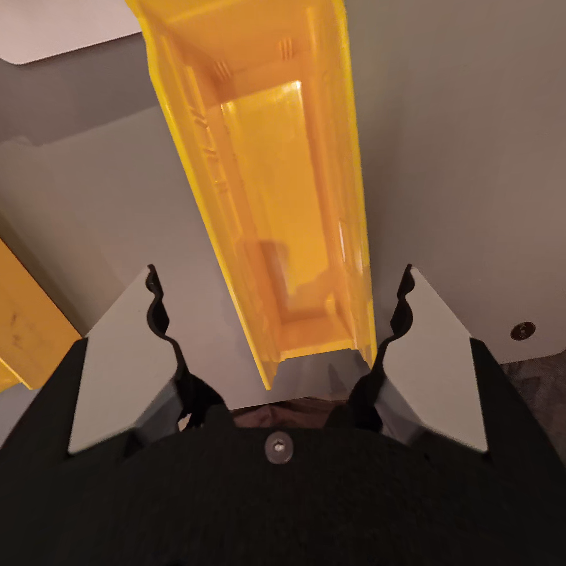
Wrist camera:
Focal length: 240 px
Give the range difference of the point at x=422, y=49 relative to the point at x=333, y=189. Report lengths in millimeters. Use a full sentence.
Relative to the camera, the point at x=422, y=49 is deeper than the point at x=333, y=189 by 35 millimetres.
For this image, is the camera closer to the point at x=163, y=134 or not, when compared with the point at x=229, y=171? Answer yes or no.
no
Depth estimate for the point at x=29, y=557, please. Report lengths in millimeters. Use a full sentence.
Along the camera's viewing axis, the point at x=29, y=557 is 40 millimetres out.
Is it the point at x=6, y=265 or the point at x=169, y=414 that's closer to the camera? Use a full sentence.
In the comparison between the point at x=6, y=265 and the point at x=169, y=414, the closer to the camera is the point at x=169, y=414.
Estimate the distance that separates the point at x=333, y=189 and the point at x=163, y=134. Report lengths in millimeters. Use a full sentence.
The point at x=333, y=189 and the point at x=163, y=134 are 214 millimetres apart.
